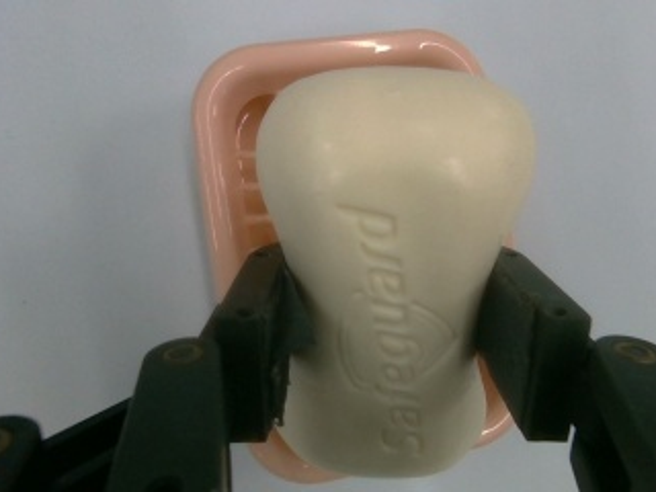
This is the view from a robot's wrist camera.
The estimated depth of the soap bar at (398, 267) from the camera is 0.08 metres.
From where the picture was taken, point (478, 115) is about 0.08 metres away.
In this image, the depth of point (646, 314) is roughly 0.16 metres.
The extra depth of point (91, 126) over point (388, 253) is 0.07 metres.
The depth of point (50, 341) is 0.15 metres.
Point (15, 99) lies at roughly 0.15 metres from the camera.
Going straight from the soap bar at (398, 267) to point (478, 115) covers 0.03 metres.
